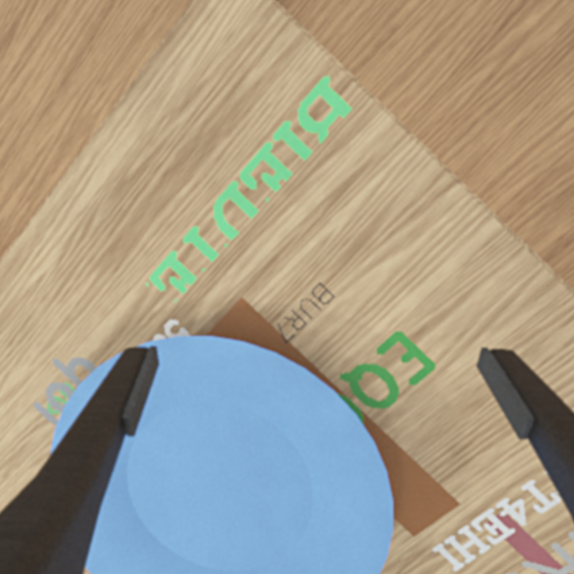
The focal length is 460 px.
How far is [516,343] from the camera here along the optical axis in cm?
21.1

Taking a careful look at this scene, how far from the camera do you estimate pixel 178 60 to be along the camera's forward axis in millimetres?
197

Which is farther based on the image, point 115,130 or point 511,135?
point 511,135

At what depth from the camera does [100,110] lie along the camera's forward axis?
911 millimetres

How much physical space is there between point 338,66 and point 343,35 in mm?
735

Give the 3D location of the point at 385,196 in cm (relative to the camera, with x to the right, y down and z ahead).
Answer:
(4.3, -4.0, 20.1)

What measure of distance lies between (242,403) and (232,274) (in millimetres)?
65

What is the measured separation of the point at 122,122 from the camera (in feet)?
0.681

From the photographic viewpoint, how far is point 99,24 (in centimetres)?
86.9

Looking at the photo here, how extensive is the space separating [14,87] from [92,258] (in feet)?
3.071

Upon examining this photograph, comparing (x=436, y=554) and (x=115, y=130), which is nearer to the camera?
(x=115, y=130)

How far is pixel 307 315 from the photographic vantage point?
22.0cm

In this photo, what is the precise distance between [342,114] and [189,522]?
8.86 inches

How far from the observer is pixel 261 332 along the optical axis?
225 millimetres

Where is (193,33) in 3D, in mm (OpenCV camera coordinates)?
(-41, -112, 194)

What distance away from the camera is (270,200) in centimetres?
20.8
